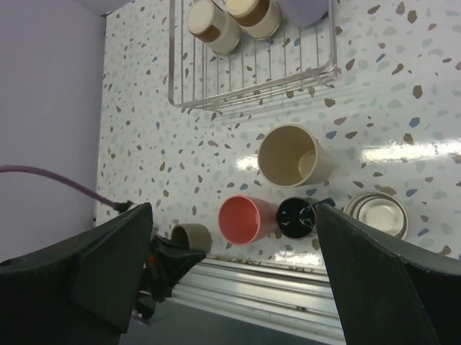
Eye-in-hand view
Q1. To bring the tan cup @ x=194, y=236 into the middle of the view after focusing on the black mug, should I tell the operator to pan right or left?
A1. left

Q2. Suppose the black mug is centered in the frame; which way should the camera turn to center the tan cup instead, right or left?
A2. left

